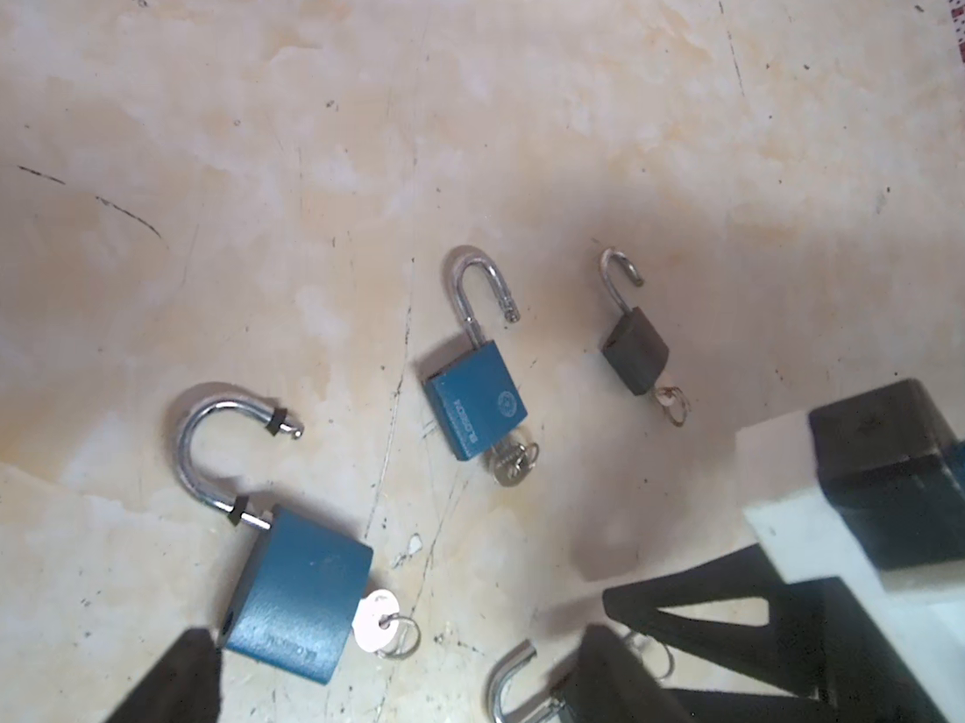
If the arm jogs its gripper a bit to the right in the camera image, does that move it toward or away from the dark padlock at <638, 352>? toward
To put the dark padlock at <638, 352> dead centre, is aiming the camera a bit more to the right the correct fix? yes
